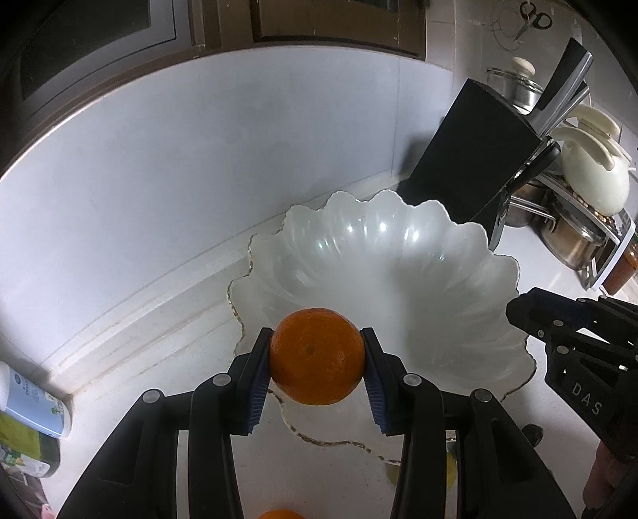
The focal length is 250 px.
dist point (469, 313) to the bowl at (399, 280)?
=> approx 3.6 inches
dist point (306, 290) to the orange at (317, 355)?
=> approx 6.7 inches
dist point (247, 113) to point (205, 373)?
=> approx 9.8 inches
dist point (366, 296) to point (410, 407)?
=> approx 7.8 inches
